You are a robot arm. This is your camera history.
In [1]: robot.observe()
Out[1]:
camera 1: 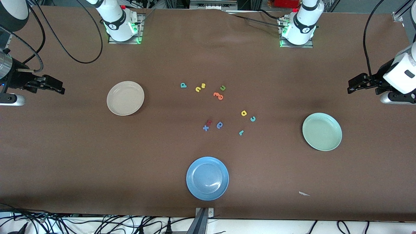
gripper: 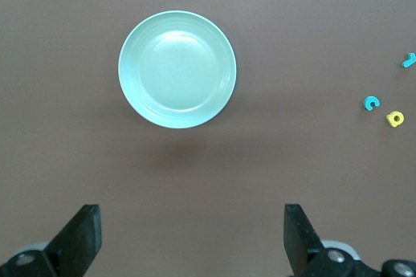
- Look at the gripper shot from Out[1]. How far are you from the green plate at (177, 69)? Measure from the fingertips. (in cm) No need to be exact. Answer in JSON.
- {"value_cm": 39}
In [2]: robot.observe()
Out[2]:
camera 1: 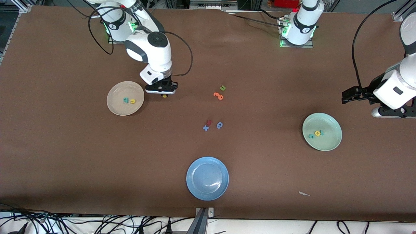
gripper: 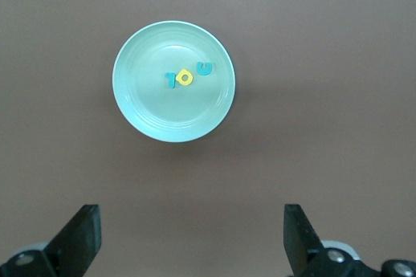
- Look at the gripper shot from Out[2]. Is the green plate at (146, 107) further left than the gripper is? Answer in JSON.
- {"value": true}
